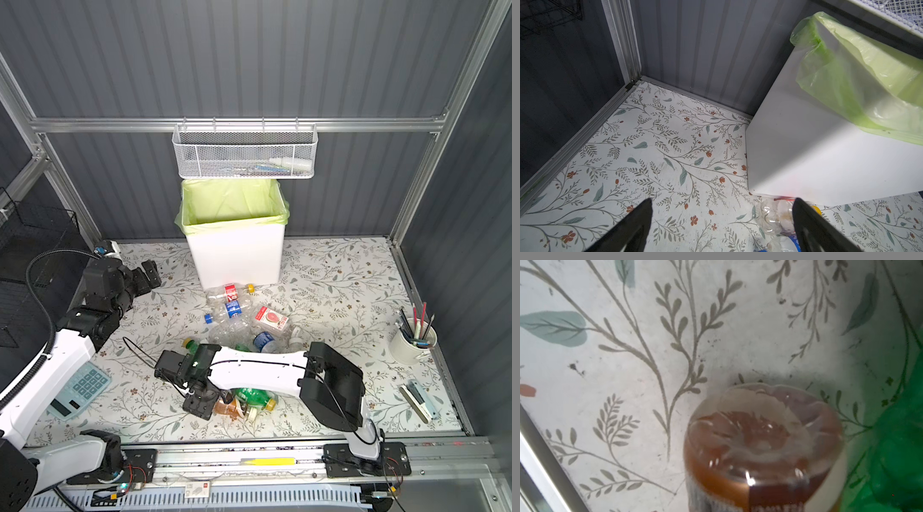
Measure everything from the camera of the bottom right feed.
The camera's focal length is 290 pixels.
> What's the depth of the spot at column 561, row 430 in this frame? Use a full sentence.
From the viewpoint of this photo, the spot at column 561, row 430 is 5.7 in away.
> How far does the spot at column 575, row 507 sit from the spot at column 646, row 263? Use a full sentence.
The spot at column 575, row 507 lies at a distance from the spot at column 646, row 263 of about 4.9 in.
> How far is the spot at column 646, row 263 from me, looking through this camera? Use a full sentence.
The z-distance from the camera to the spot at column 646, row 263 is 4.8 in.
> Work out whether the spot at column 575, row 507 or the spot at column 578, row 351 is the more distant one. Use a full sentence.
Of the spot at column 575, row 507 and the spot at column 578, row 351, the more distant from the viewpoint is the spot at column 575, row 507.
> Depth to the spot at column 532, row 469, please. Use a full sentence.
Along the camera's viewing axis, the spot at column 532, row 469 is 6.0 in out.
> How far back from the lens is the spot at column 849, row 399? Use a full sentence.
The spot at column 849, row 399 sits 5.5 in from the camera.
